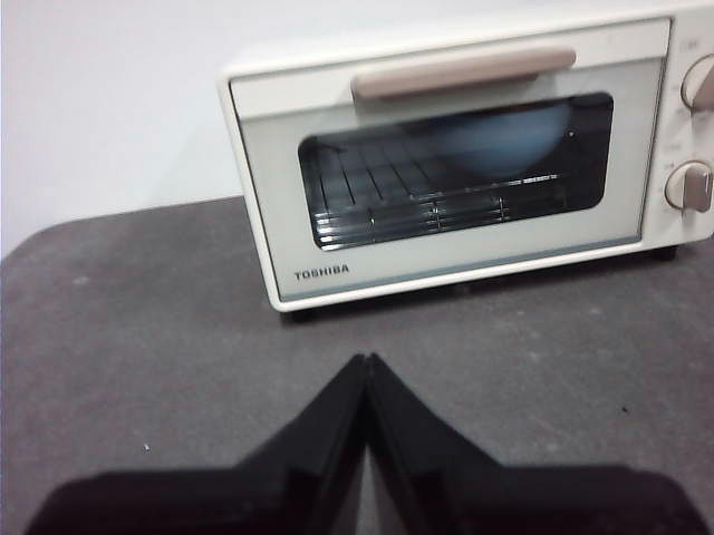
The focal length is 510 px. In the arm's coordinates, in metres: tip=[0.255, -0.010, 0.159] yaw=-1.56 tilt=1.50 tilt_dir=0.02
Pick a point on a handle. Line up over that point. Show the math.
Handle: at (472, 71)
Spot straight below the gripper: below the image
Gap right in the image ≈ 0.069 m
Gap up in the image ≈ 0.227 m
Image right, in the arm's axes = (cos(yaw), sin(yaw)) = (cos(-1.56), sin(-1.56)) = (0.011, -1.000)
Image up, in the arm's axes = (-sin(yaw), cos(yaw)) = (1.000, 0.011)
Move = gap right × image right + gap up × image up = 0.069 × (0.011, -1.000) + 0.227 × (1.000, 0.011) = (0.228, -0.067) m
Target = tip + move = (0.255, -0.010) + (0.228, -0.067) = (0.483, -0.077) m
Length of the move = √(0.228² + (-0.067)²) = 0.238 m
Lined up before moving (within 0.02 m)? 0.238 ≥ 0.02, so no
